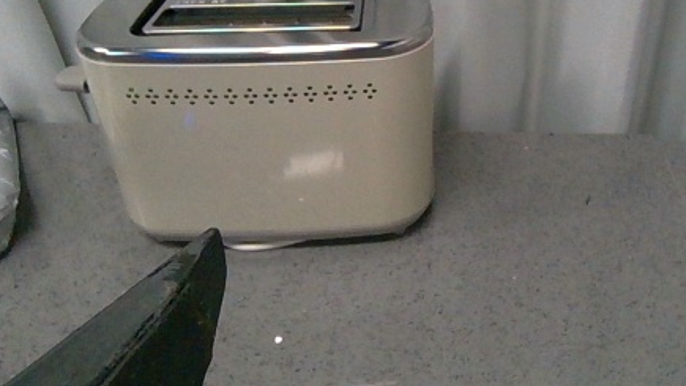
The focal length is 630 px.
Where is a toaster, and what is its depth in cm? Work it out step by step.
Location: (262, 98)
Opposite edges: (96, 109), (432, 109)
Span in the image = 432 − 96 = 336 px
True span ≈ 23.6 cm
Depth = focal length × true span / span in the image = 630 × 23.6 / 336 = 44.2 cm
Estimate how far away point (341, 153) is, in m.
0.448
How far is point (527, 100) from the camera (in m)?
0.689
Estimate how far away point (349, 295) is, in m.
0.459
